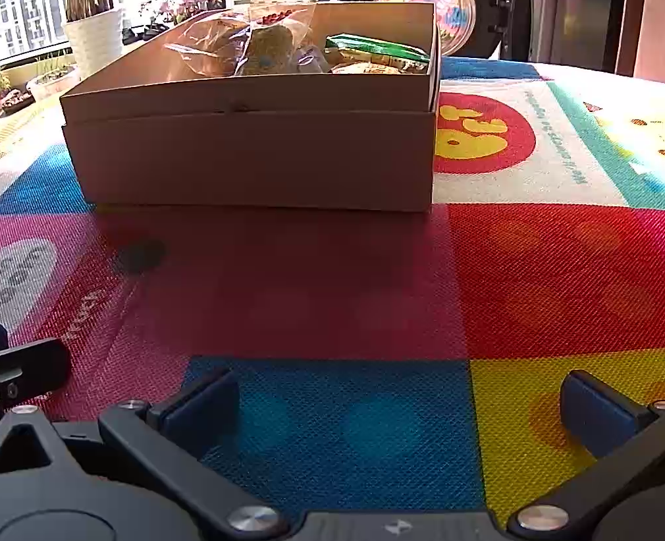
The surface at [525, 3] is how far from the camera (mm)? Answer: 1088 millimetres
Could you work out the distance between the surface at [525, 3] and the surface at [227, 213] (mm)? Answer: 1210 millimetres
Okay, the surface at [455, 278] versus the surface at [177, 176]: which one's closer to the camera? Answer: the surface at [455, 278]
Not the pixel distance, the real one: how far is the surface at [177, 176] from the surface at [387, 286] (mm)? Answer: 126 millimetres
